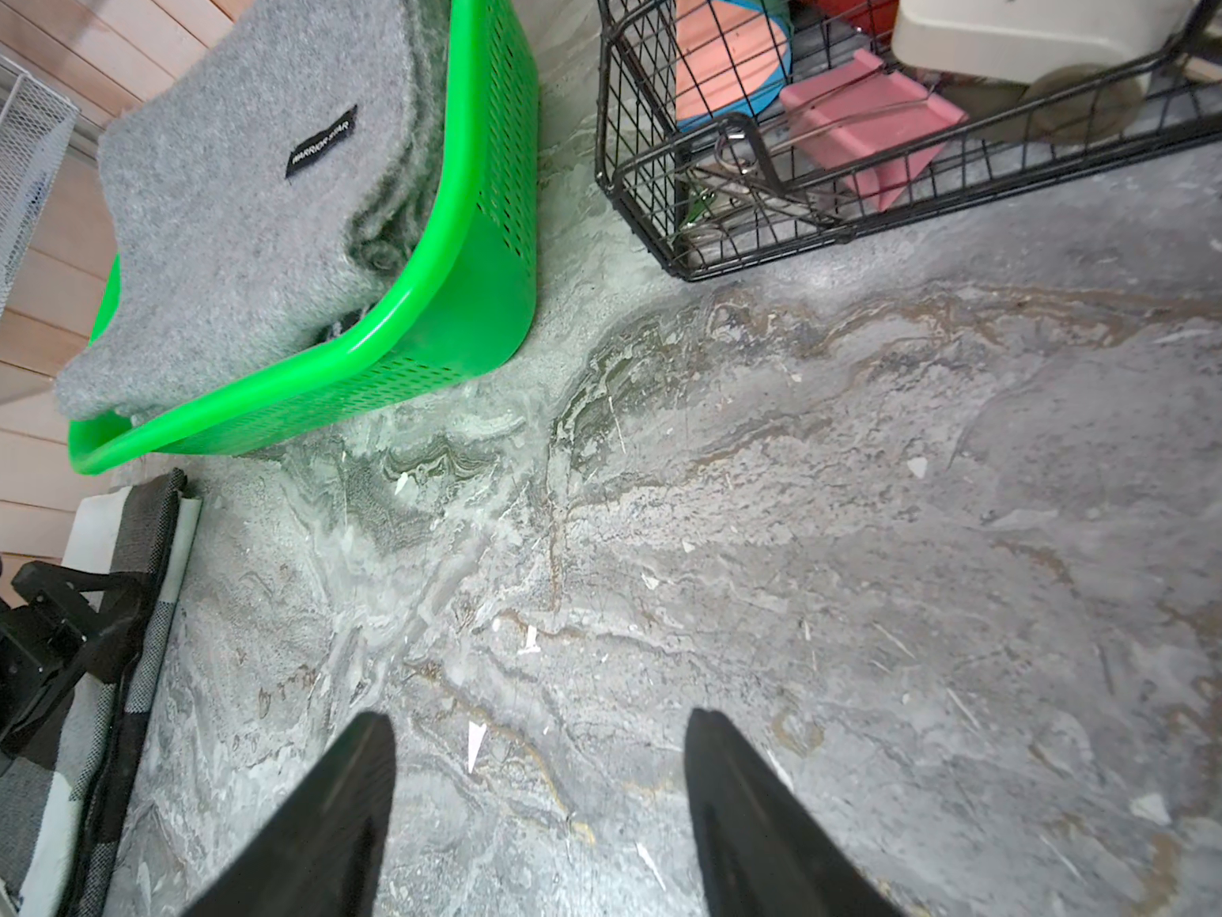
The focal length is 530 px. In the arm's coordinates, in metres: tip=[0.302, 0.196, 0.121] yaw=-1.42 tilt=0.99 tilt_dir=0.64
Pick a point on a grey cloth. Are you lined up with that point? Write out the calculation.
Grey cloth: at (260, 255)
Where the gripper would land, going straight down: (745, 704)
Error right in the picture: about -0.181 m
Error up in the picture: about 0.183 m
Picture right, in the arm's axes = (cos(yaw), sin(yaw)) = (cos(-1.42), sin(-1.42)) = (0.150, -0.989)
Picture up, in the arm's axes = (-sin(yaw), cos(yaw)) = (0.989, 0.150)
Move = error right * picture right + error up * picture up = -0.181 * (0.150, -0.989) + 0.183 * (0.989, 0.150) = (0.154, 0.206) m
Goal = tip + move = (0.302, 0.196) + (0.154, 0.206) = (0.456, 0.402) m
Length of the move = sqrt(0.154^2 + 0.206^2) = 0.257 m
Lined up (within 0.02 m)? 0.257 >= 0.02, so no
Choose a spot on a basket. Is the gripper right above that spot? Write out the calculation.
Basket: at (450, 321)
Where the gripper would land, going straight down: (745, 704)
Error right in the picture: about -0.087 m
Error up in the picture: about 0.137 m
Picture right, in the arm's axes = (cos(yaw), sin(yaw)) = (cos(-1.42), sin(-1.42)) = (0.150, -0.989)
Picture up, in the arm's axes = (-sin(yaw), cos(yaw)) = (0.989, 0.150)
Move = error right * picture right + error up * picture up = -0.087 * (0.150, -0.989) + 0.137 * (0.989, 0.150) = (0.122, 0.107) m
Goal = tip + move = (0.302, 0.196) + (0.122, 0.107) = (0.424, 0.303) m
Length of the move = sqrt(0.122^2 + 0.107^2) = 0.162 m
Lined up (within 0.02 m)? 0.162 >= 0.02, so no
